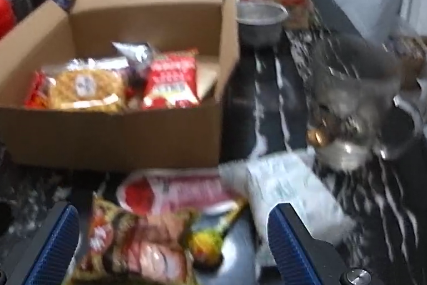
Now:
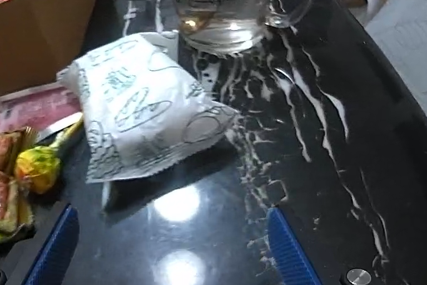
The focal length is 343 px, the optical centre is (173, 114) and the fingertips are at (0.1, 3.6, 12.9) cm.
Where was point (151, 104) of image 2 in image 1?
[308, 214]
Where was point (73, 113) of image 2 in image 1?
[227, 201]
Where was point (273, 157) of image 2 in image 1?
[370, 255]
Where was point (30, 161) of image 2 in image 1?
[209, 243]
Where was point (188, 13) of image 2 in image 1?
[315, 129]
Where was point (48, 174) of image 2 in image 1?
[218, 252]
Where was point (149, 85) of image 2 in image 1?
[306, 199]
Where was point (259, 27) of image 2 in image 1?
[365, 152]
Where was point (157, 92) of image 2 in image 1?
[311, 205]
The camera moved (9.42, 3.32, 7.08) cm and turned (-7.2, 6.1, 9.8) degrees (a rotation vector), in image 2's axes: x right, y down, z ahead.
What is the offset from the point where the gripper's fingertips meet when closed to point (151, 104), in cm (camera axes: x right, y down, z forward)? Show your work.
Match in image 1: (308, 214)
Lens distortion: too large to triangulate
Depth ~ 17.9 cm
Right of the camera = (x - centre x) * depth / focal length = (151 - 173) * 17.9 / 343 = -1.1 cm
Down from the camera = (y - centre y) * depth / focal length = (104 - 114) * 17.9 / 343 = -0.5 cm
From the fingertips = (right, down, depth) - fingertips = (-1.1, -0.5, 17.9) - (0.1, 3.6, 12.9) = (-1.2, -4.1, 5.0) cm
Would closing now pinch that exact spot? no
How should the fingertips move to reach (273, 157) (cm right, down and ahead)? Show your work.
Match in image 1: (370, 255)
Lens distortion: too large to triangulate
Depth ~ 18.9 cm
Right of the camera ~ 5.7 cm
Down from the camera ~ 2.4 cm
From the fingertips = (right, down, depth) - fingertips = (5.7, 2.4, 18.9) - (0.1, 3.6, 12.9) = (5.6, -1.2, 6.0) cm
Would closing now pinch that exact spot? no
